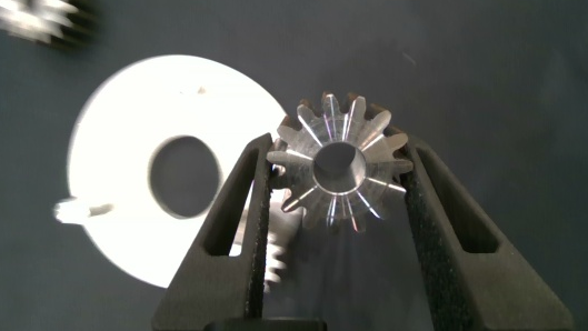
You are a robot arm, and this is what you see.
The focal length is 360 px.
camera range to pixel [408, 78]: 198 mm
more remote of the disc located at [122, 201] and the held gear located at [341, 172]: The disc
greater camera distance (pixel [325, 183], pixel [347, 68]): Pixel [347, 68]
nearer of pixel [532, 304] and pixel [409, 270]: Pixel [532, 304]
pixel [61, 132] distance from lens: 228 mm
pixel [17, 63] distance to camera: 228 mm
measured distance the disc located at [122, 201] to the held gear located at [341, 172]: 157 mm
